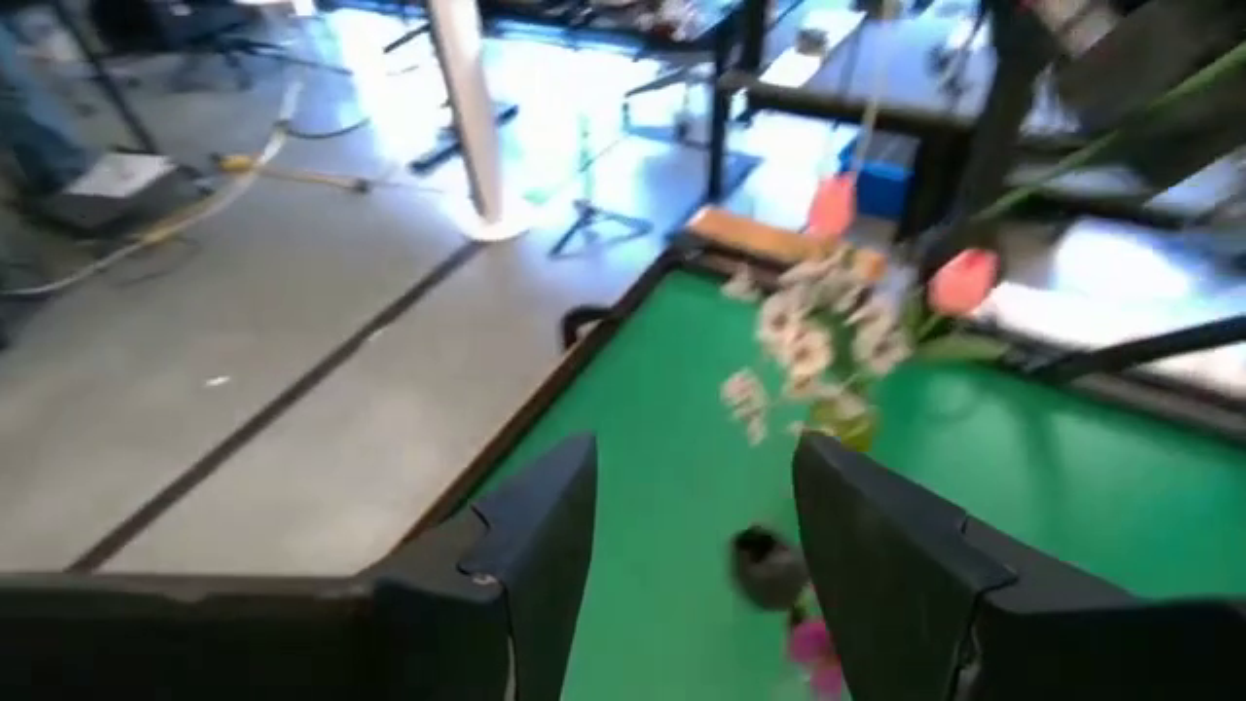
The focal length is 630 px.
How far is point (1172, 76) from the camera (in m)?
0.254
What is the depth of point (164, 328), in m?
2.230
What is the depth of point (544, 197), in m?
2.733
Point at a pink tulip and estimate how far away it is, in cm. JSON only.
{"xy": [962, 283], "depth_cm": 65.5}
